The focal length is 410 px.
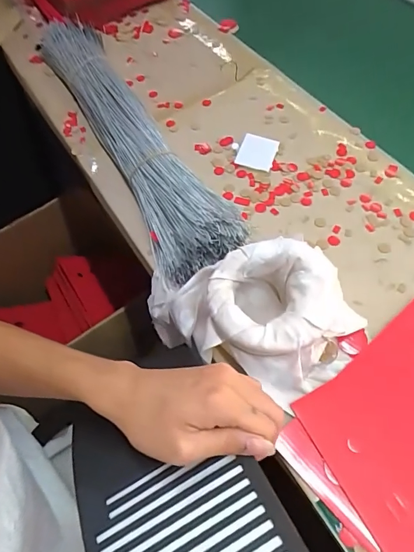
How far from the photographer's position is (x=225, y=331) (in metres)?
0.363

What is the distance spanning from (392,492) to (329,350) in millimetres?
128

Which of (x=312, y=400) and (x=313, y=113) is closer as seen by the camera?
(x=312, y=400)

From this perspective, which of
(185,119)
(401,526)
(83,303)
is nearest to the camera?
(401,526)

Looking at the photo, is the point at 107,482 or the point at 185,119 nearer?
the point at 107,482

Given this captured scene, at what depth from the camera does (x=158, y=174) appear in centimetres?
47.9

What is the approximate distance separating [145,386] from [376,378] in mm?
224

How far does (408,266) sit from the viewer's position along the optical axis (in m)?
0.445

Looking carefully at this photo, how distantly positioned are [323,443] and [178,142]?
425mm

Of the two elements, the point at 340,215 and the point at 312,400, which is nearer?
the point at 312,400

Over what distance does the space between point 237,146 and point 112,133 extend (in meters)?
0.166

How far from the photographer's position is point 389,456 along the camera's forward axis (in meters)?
0.352

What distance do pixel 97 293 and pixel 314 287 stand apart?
2.172 ft

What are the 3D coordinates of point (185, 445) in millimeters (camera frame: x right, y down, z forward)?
(-14, 109, 260)

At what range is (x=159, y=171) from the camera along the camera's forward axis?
480mm

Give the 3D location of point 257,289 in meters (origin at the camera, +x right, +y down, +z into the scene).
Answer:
(0.053, 0.014, 0.429)

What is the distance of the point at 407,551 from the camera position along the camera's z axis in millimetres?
315

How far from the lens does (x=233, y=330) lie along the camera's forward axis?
35.9 cm

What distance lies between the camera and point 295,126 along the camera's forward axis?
57.8 centimetres

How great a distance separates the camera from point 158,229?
45.4 centimetres

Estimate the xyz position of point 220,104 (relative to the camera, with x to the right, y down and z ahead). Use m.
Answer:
(0.021, -0.259, 0.613)

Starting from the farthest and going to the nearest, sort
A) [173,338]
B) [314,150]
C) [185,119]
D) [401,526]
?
[185,119] > [314,150] > [173,338] > [401,526]

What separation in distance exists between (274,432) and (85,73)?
0.576 m
